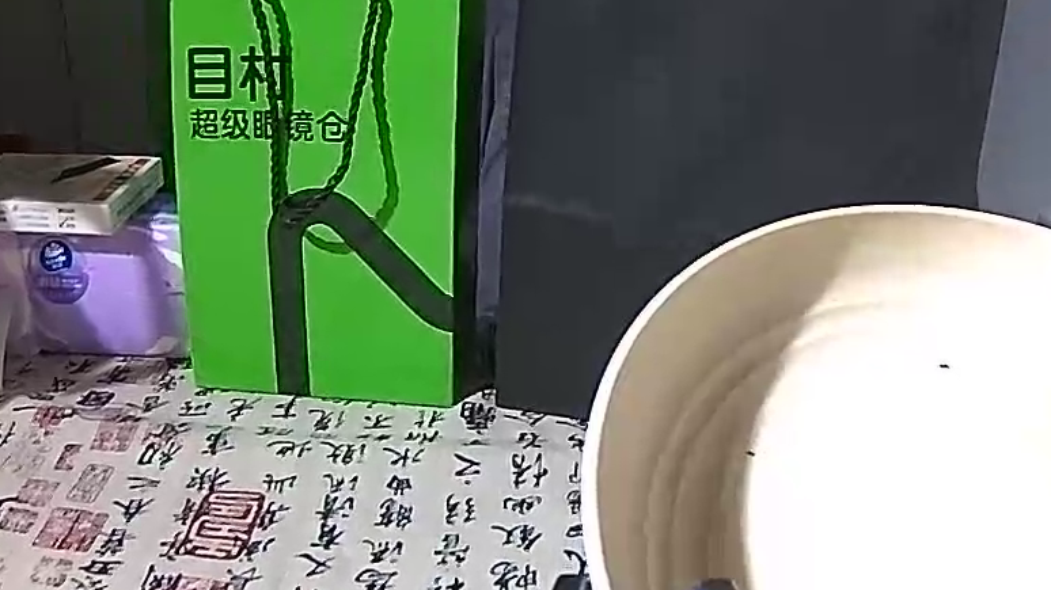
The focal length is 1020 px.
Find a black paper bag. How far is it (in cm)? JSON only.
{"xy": [751, 129], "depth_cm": 53.8}
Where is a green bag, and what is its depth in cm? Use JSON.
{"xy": [330, 170], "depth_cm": 55.8}
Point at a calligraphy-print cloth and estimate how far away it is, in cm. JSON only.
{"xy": [113, 536], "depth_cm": 47.5}
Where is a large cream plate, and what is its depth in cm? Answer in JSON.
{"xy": [1036, 482], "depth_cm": 22.9}
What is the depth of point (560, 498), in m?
0.549
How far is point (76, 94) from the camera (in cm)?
252.9
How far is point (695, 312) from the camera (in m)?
0.215
